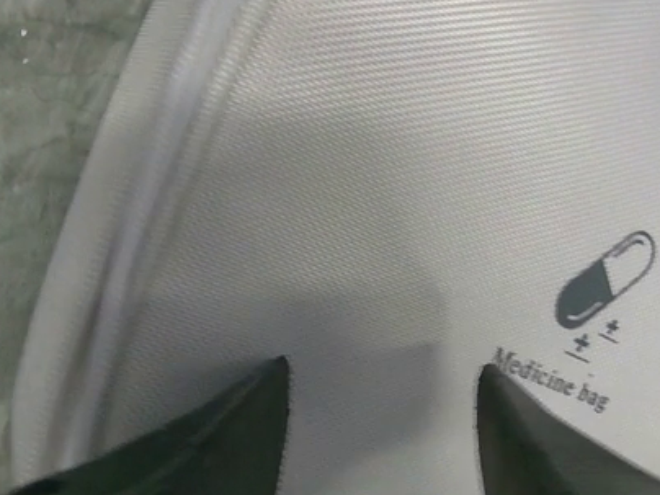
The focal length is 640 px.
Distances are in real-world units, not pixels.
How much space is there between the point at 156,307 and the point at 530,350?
0.10 metres

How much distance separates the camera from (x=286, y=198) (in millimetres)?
139

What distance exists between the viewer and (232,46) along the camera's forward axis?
12.8cm

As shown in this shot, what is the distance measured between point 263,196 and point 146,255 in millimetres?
26

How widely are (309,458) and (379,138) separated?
76mm

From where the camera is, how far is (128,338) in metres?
0.13

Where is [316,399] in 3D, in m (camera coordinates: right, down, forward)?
(-0.003, 0.035, 0.148)

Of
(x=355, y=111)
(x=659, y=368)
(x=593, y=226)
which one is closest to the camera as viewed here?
(x=355, y=111)

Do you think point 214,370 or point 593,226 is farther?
point 593,226

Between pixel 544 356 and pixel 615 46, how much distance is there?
86mm

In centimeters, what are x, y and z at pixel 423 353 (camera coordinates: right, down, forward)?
(2.3, 2.6, 15.6)

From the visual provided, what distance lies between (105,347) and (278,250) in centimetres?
4.0

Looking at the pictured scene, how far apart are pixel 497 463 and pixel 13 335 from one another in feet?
0.53

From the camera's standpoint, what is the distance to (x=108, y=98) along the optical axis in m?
0.21

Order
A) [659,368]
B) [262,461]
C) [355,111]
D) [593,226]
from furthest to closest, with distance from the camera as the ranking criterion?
1. [659,368]
2. [593,226]
3. [355,111]
4. [262,461]

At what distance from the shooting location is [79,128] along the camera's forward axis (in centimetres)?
20.8

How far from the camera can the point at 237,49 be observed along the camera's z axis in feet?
0.42

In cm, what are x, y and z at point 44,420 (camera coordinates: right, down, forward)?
(-5.7, 3.5, 13.3)

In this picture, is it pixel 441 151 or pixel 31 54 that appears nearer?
pixel 441 151

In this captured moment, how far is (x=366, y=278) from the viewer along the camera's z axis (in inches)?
5.82

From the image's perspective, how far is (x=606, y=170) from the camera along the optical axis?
0.564 ft

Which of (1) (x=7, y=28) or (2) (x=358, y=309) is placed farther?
(1) (x=7, y=28)

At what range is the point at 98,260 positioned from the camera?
131 millimetres
